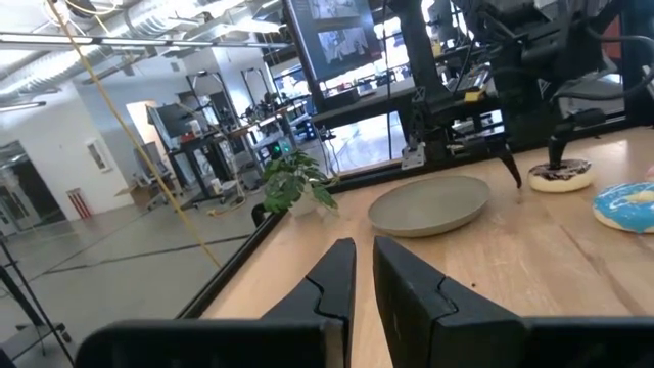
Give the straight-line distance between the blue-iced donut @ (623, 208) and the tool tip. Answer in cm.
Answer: 39.9
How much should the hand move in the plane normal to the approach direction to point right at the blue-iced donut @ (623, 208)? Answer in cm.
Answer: right 31.1; down 8.8
